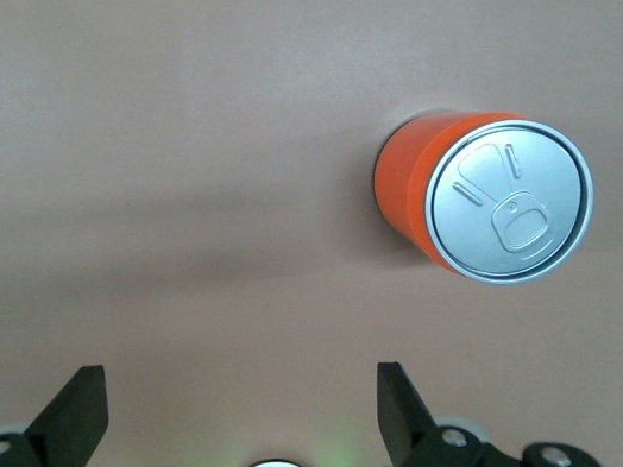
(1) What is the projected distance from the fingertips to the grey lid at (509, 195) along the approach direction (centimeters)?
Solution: about 28.9 cm
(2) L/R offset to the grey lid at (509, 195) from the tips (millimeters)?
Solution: right 246 mm
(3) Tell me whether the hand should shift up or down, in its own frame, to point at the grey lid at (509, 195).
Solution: up
